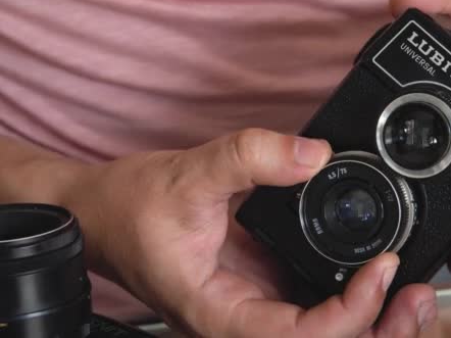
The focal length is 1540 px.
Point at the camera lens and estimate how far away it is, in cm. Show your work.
Pixel: (356, 209)
Edges: (300, 215), (414, 203)
Size in pixels = sqrt((414 - 300)^2 + (215 - 203)^2) = 115 px
True size: about 5.0 cm
Depth = focal length * true size / size in pixels = 1540 * 5.0 / 115 = 67.0 cm
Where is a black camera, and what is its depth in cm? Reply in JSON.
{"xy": [405, 156], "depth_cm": 66.7}
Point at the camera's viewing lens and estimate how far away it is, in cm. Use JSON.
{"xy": [419, 135], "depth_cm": 66.8}
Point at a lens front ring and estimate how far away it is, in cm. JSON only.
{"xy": [449, 125], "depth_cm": 65.9}
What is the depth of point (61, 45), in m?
0.77
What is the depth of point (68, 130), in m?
0.79
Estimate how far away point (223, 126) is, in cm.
80.0
